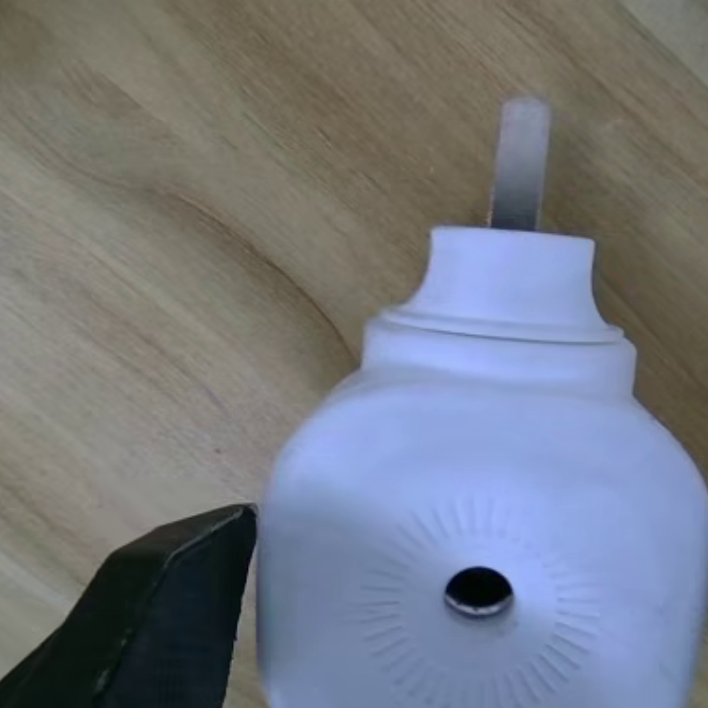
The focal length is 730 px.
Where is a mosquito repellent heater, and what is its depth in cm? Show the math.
Pixel: (490, 531)
Opposite edges: (292, 438), (689, 460)
Apparent span = sqrt((689 - 292)^2 + (460 - 438)^2) = 398 px
True span ≈ 4.7 cm
Depth = focal length * true span / apparent span = 730 * 4.7 / 398 = 8.6 cm
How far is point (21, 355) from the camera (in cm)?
12.3
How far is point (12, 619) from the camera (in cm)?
13.9
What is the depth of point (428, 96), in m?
0.109
